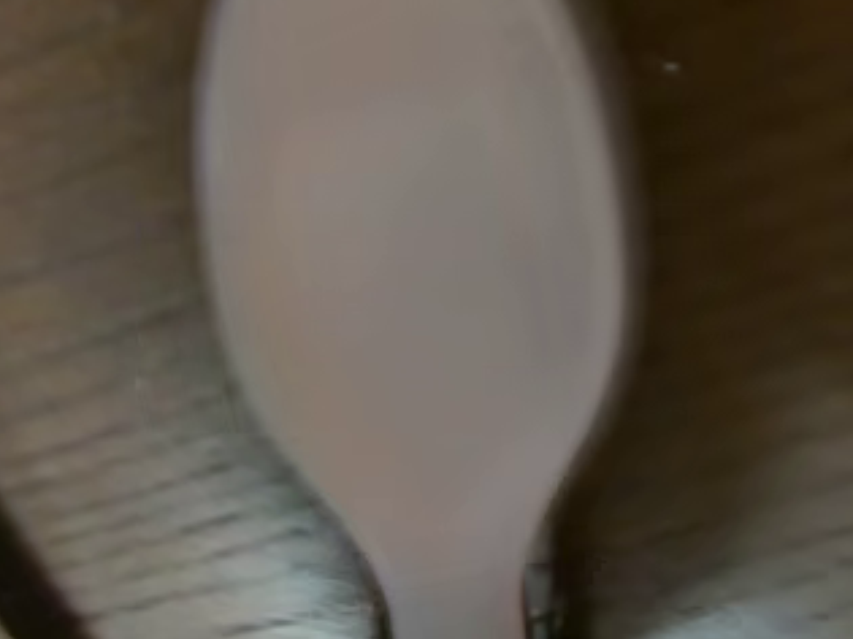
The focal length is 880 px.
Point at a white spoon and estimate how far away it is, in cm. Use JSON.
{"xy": [412, 207], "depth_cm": 7.3}
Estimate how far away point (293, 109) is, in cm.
7.2
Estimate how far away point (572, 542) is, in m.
0.088
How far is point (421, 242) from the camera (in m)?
0.074
